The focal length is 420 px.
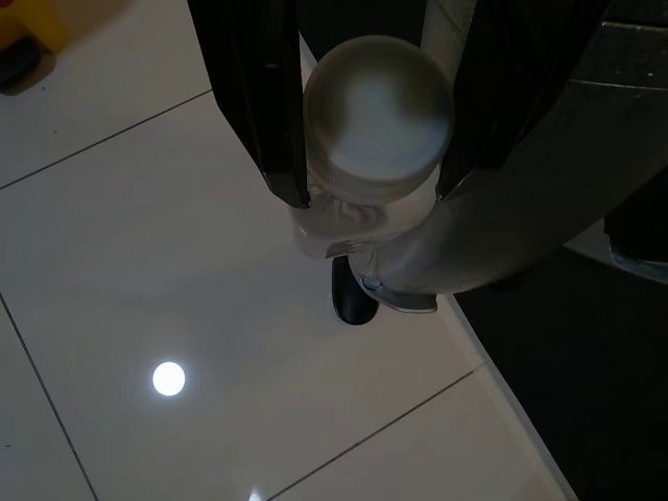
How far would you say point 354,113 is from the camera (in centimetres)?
8.9

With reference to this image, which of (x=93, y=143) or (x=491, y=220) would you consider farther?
(x=93, y=143)

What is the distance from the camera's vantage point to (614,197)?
144mm

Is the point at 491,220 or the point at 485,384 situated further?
the point at 485,384

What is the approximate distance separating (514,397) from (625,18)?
1.993ft

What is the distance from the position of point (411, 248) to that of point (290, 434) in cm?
46.3

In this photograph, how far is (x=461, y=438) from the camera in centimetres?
59.1

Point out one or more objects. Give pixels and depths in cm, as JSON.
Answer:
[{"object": "pale-capped bottle", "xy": [376, 116], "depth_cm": 8.9}]

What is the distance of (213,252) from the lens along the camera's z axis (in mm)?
607

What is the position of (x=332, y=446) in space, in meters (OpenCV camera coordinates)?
(-0.004, 0.267, 0.579)

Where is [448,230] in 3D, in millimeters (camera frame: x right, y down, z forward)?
(47, -11, 172)

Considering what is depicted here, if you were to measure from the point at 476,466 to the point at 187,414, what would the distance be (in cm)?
41.6

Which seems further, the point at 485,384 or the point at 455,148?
the point at 485,384

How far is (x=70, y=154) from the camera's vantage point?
0.617 meters

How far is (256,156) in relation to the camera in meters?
0.083

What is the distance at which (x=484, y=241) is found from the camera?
174 mm

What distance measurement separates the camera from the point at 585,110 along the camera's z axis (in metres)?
0.110

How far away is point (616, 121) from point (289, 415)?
55.5 cm
